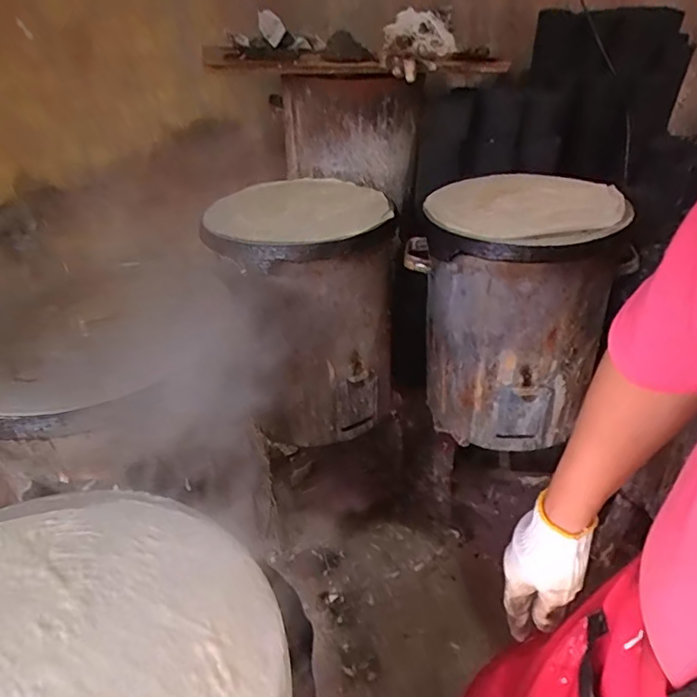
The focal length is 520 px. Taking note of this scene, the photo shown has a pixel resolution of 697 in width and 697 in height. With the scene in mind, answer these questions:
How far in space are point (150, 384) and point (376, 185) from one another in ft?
2.651

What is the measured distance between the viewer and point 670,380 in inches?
13.61

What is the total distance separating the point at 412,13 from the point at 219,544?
1.664m

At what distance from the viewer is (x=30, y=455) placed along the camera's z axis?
26.17 inches

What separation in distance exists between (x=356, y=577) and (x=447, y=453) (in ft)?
1.262

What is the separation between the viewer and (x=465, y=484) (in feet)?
4.579

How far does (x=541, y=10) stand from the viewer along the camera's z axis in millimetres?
2253

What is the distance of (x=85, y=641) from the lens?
37.1 cm

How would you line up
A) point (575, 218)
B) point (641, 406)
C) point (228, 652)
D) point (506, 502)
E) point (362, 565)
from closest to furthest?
point (228, 652), point (641, 406), point (575, 218), point (362, 565), point (506, 502)

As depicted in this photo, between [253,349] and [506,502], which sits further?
[506,502]

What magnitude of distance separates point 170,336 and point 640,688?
34.08 inches

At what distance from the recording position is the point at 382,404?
127.1cm

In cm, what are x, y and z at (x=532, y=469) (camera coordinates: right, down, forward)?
(48.8, 32.0, 138.4)

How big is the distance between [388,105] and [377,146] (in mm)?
100

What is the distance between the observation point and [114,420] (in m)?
1.016

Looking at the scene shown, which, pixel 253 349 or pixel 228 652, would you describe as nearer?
pixel 228 652

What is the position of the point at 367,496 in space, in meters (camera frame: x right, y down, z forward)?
(0.056, 0.431, 1.519)

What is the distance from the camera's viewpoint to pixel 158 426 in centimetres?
106.2

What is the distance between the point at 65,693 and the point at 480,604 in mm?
1069

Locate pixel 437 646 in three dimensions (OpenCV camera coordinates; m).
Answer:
(0.196, 0.656, 1.150)

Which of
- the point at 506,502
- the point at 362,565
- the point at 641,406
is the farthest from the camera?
the point at 506,502

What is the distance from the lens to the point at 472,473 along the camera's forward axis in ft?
4.483

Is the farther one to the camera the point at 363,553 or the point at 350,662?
the point at 363,553
